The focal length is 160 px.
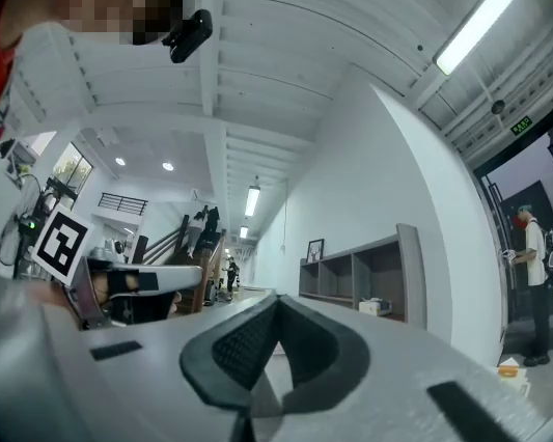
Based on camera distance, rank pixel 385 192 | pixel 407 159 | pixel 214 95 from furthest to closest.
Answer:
1. pixel 214 95
2. pixel 385 192
3. pixel 407 159

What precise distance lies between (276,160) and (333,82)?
1406mm

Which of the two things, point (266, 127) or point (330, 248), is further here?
point (266, 127)

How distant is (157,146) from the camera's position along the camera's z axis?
2589 millimetres

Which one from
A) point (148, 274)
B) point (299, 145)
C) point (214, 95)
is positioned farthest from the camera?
point (299, 145)

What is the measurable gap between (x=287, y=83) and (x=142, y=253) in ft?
12.55

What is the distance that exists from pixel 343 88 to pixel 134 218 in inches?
263.37

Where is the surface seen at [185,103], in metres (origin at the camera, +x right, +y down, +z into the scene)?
(-1.125, -1.447, 1.494)

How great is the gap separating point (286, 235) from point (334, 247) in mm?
1270

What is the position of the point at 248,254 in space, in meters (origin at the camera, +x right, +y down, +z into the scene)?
(-0.980, 1.180, 5.357)

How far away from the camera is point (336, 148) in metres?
1.22

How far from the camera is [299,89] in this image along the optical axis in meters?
1.33

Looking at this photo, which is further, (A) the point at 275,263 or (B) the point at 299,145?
(A) the point at 275,263

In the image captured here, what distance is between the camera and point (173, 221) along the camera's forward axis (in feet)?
14.31

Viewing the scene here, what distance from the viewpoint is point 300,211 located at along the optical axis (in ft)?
6.20

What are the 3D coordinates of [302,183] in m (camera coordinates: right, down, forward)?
(0.339, -0.497, 2.001)

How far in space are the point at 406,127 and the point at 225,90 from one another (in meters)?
1.74

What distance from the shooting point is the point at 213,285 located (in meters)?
4.08

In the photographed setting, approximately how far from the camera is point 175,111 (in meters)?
1.46

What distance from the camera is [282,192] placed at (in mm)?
3019

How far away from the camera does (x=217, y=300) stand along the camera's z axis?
4.12m

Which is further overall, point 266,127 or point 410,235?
point 266,127

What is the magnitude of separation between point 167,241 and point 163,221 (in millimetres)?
719
